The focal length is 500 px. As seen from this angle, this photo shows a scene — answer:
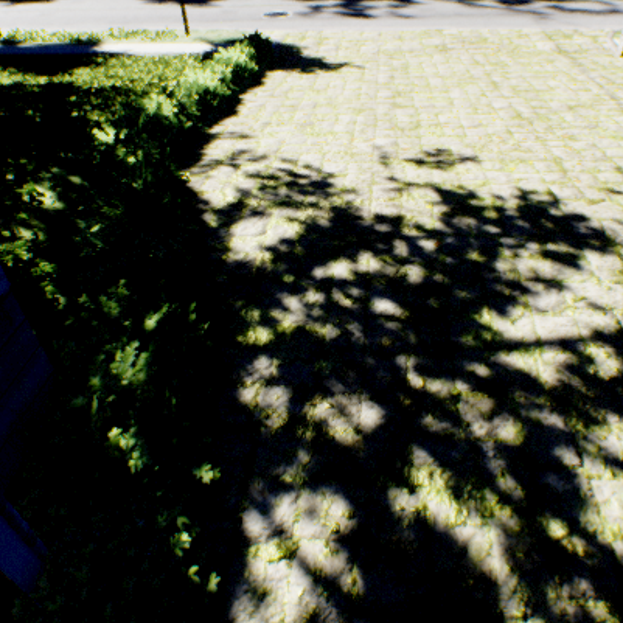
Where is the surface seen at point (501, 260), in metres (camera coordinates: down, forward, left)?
(-0.57, 5.24, -2.04)

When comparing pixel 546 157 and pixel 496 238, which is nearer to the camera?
pixel 496 238

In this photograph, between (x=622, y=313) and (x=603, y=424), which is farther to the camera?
(x=622, y=313)

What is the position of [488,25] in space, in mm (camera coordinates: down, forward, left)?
(-10013, 16130, -6205)

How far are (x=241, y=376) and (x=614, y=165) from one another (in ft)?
20.2

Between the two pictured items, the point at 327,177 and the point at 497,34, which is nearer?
the point at 327,177

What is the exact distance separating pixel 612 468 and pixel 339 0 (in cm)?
2233

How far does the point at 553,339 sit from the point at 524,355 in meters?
0.36

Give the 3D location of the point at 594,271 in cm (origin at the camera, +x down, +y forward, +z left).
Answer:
(-44, 504, -293)

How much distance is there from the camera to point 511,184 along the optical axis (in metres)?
6.43

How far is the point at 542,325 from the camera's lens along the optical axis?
4531 mm

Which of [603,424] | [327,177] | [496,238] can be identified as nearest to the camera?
[603,424]

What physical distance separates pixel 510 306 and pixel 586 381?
3.15 ft

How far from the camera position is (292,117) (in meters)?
9.21

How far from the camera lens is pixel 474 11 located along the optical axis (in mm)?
17807

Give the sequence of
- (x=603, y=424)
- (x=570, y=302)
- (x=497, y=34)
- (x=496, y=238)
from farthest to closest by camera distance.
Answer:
(x=497, y=34) → (x=496, y=238) → (x=570, y=302) → (x=603, y=424)

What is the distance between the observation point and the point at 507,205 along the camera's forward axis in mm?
6002

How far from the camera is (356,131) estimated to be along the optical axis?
331 inches

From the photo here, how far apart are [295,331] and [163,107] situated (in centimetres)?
541

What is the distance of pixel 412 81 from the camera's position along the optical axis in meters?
11.3

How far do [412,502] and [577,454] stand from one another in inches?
49.4

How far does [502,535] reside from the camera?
328 centimetres

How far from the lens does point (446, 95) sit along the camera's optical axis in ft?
33.3
